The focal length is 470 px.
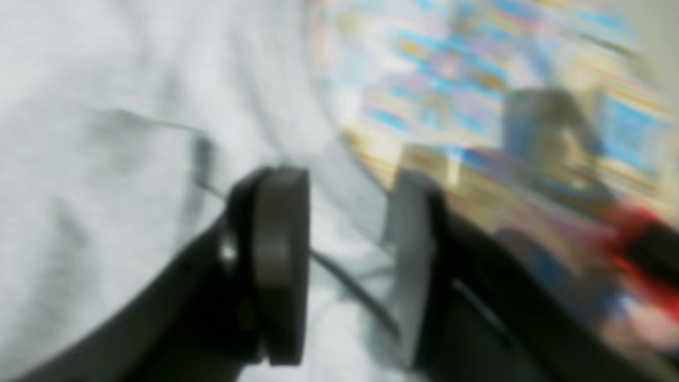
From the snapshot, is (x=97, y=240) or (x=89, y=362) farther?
(x=97, y=240)

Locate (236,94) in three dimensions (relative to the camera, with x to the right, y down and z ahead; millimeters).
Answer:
(-54, -50, 250)

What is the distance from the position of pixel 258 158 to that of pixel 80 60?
4.58 inches

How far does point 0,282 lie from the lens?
0.807ft

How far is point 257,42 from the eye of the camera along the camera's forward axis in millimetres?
254

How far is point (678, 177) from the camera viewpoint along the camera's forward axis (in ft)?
0.720

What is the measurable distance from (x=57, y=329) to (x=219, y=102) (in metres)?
0.146

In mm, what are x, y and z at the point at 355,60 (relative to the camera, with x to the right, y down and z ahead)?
(8, -67, 246)

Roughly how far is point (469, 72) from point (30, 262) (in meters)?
0.250

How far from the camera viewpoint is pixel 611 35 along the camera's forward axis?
0.236m

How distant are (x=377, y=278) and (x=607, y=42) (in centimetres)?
16.4

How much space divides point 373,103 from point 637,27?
5.39 inches

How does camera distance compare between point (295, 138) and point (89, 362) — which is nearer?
point (89, 362)

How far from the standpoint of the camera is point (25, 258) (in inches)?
9.71

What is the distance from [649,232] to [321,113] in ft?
0.542

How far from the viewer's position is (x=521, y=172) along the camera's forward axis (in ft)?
0.743

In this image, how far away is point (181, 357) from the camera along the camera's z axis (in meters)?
0.071

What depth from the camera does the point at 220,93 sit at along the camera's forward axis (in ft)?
0.825

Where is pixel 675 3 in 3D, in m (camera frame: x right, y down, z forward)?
(0.169, -0.094, 0.237)

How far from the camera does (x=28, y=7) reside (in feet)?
0.888

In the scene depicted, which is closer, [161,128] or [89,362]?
[89,362]
